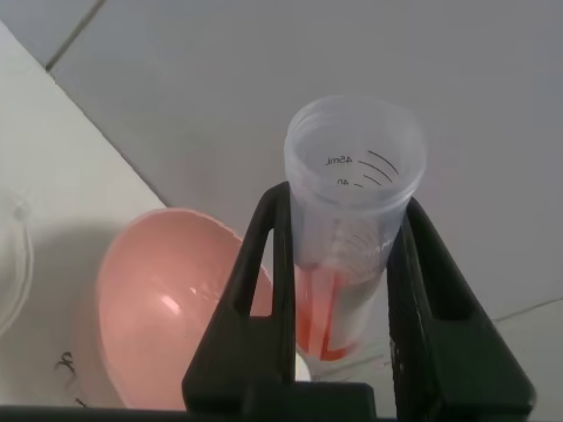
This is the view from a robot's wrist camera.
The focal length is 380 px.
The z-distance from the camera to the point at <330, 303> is 0.119 meters.
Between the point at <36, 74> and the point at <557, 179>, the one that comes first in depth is the point at <557, 179>.
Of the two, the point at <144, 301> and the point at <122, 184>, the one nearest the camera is the point at <144, 301>.
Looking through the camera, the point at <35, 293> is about 0.239 meters away.
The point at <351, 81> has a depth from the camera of 0.270 meters.
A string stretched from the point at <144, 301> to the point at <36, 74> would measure 0.203 meters.
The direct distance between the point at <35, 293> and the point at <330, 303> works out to 0.204 meters.
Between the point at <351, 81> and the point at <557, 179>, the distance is 0.167 meters.
